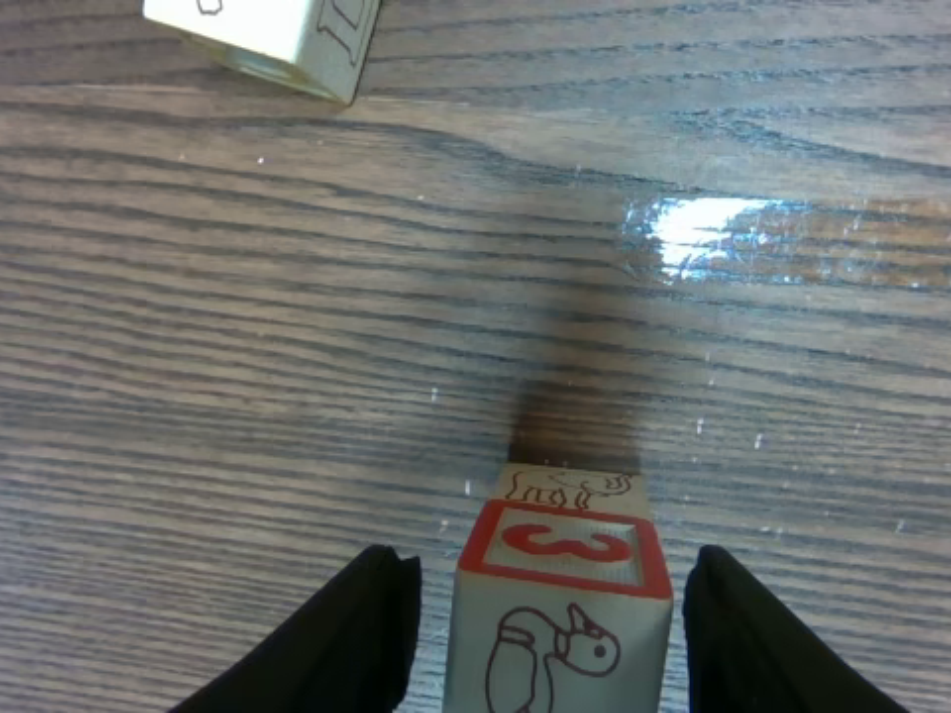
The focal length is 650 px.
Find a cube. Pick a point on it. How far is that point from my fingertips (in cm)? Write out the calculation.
Where the fingertips would meet: pixel (522, 585), depth ≈ 9.5 cm
Cube: pixel (563, 585), depth ≈ 8.5 cm
Forward = object depth - fingertip depth = 8.5 - 9.5 = -1.0 cm
Right of the fingertips ≈ 0.6 cm
Down from the fingertips ≈ -0.3 cm
Distance = √(forward² + right² + down²) = √((-1.0)² + 0.6² + (-0.3)²) = 1.2 cm
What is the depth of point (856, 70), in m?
0.130
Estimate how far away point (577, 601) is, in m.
0.085
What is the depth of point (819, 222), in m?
0.134
